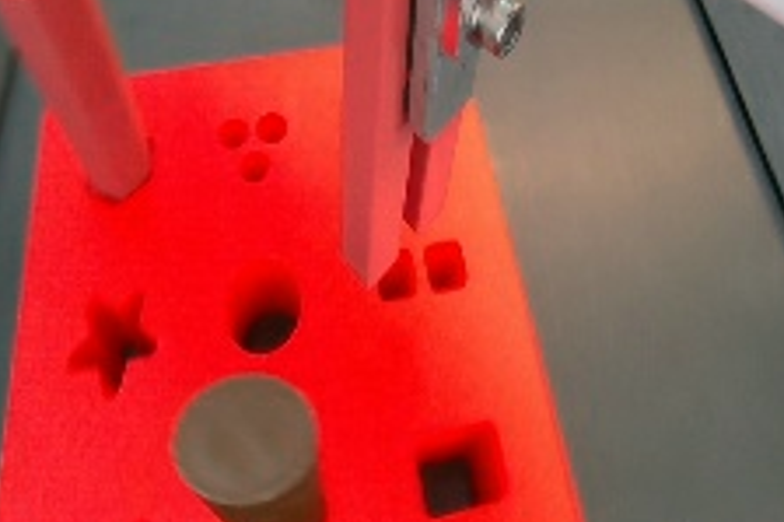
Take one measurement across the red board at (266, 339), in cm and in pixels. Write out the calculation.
Physical size: about 22.9 cm
Edges: (19, 339), (533, 339)
Size in the image = 533 - 19 = 514 px
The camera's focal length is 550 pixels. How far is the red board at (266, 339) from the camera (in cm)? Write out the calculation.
Distance from the camera = focal length * physical size / size in the image = 550 * 22.9 / 514 = 24.5 cm
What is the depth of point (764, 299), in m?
0.321
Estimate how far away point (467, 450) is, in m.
0.260
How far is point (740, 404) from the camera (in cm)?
29.5
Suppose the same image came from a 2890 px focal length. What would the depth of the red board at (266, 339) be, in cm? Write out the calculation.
Distance from the camera = focal length * physical size / size in the image = 2890 * 22.9 / 514 = 128.8 cm
